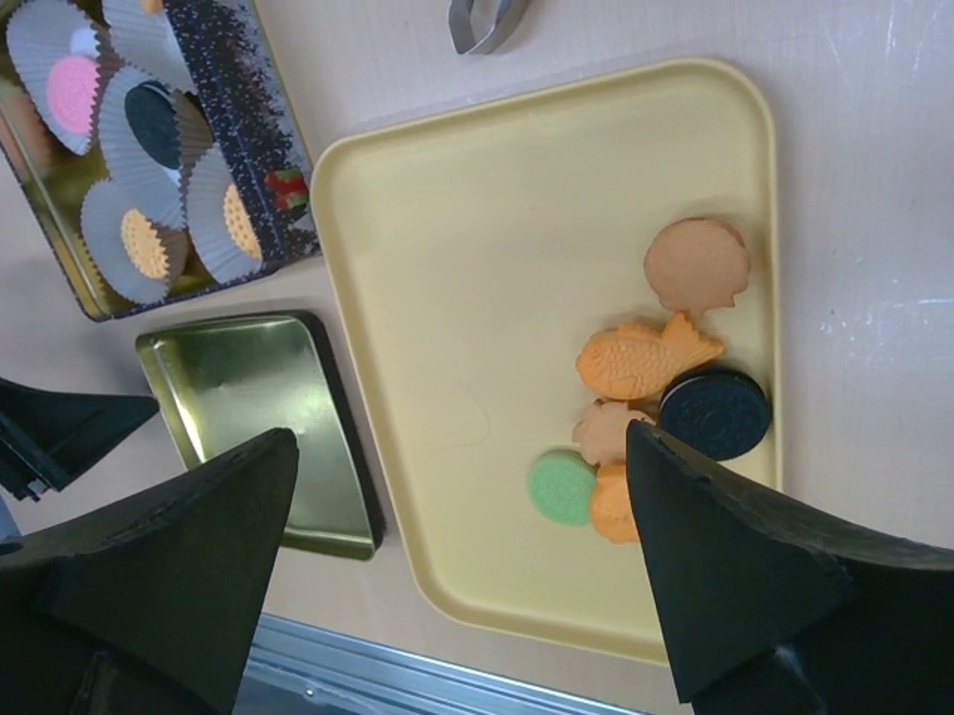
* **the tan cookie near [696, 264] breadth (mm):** 40
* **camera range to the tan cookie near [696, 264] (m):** 0.24
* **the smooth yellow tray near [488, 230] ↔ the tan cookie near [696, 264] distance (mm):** 101
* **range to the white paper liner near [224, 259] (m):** 0.34
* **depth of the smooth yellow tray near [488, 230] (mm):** 288
